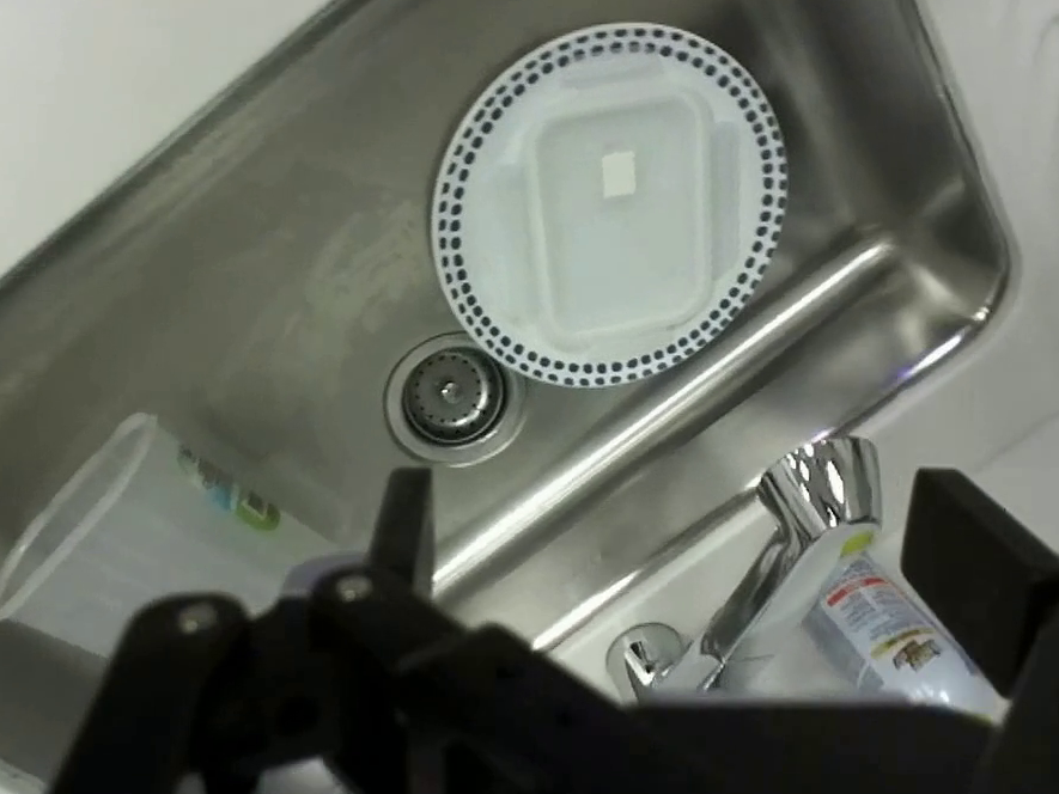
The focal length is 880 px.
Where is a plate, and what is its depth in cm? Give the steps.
Pixel: (609, 189)
Endpoints: (474, 339), (744, 69)
Apparent size = sqrt((744 - 474)^2 + (339 - 69)^2) = 382 px
Physical size: about 27.1 cm
Distance from the camera = focal length * physical size / apparent size = 880 * 27.1 / 382 = 62.4 cm
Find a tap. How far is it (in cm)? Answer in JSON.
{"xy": [816, 488], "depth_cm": 40.8}
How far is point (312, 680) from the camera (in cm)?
11.3
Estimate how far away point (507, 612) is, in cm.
69.1
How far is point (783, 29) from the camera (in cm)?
59.4
